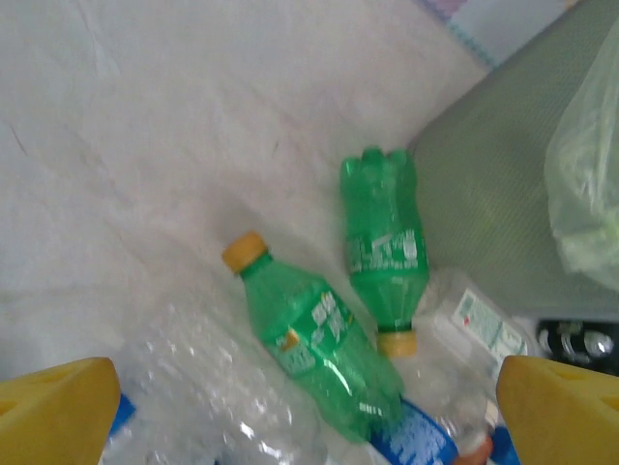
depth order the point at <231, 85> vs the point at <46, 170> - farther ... The point at <231, 85>
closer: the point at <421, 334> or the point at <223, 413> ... The point at <223, 413>
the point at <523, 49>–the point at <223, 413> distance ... 30.2 cm
